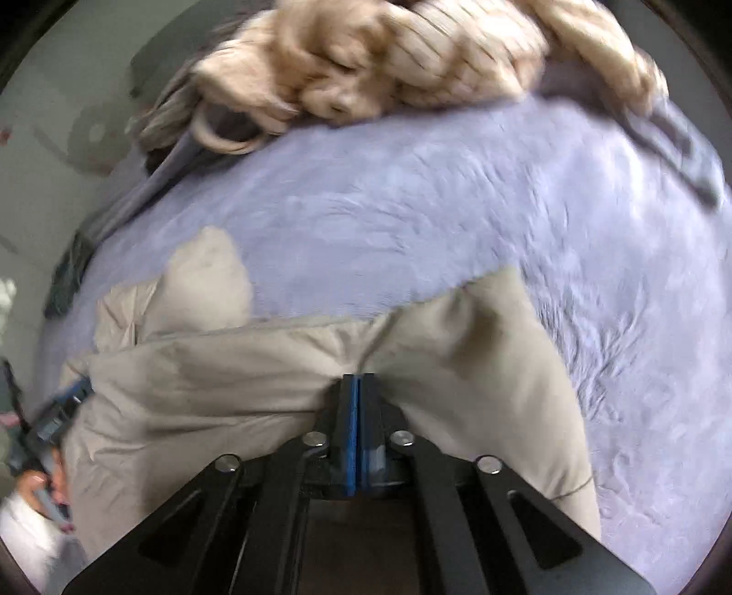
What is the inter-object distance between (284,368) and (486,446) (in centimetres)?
9.2

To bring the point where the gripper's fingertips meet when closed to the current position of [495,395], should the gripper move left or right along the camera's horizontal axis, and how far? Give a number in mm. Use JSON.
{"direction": "right", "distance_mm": 53}

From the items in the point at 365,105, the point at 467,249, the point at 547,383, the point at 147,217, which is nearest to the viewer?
the point at 547,383

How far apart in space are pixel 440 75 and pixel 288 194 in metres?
0.185

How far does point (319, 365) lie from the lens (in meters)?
0.127

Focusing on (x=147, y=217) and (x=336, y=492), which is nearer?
(x=336, y=492)

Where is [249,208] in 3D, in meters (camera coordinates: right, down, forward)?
(-0.109, -0.102, 0.255)

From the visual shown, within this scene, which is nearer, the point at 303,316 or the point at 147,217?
the point at 303,316

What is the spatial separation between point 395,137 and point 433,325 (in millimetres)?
196

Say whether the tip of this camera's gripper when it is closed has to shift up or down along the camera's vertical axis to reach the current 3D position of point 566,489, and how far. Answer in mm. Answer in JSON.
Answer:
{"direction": "down", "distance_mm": 34}

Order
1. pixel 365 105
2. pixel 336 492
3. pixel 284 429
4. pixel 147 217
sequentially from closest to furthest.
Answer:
1. pixel 336 492
2. pixel 284 429
3. pixel 365 105
4. pixel 147 217

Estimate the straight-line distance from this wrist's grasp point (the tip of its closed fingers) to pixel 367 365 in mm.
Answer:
12

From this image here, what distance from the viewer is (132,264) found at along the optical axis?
0.314 metres

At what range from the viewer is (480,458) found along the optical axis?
69 millimetres

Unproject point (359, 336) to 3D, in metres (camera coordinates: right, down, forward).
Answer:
(0.000, 0.012, 0.138)

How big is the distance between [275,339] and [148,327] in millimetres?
104

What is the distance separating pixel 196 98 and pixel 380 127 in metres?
0.243

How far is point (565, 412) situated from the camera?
8.8 cm

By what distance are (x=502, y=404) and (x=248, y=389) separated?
111mm

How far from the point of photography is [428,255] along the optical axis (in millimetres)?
160

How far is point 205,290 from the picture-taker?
0.157 metres

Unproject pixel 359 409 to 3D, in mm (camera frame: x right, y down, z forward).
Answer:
(0, 35, 97)

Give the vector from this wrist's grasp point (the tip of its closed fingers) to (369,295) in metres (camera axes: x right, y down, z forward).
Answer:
(0.005, -0.046, 0.034)

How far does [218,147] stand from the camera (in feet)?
0.874

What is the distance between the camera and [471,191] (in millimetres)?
166

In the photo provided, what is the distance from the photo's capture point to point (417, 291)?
15.5 cm

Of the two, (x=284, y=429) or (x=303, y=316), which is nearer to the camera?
(x=284, y=429)
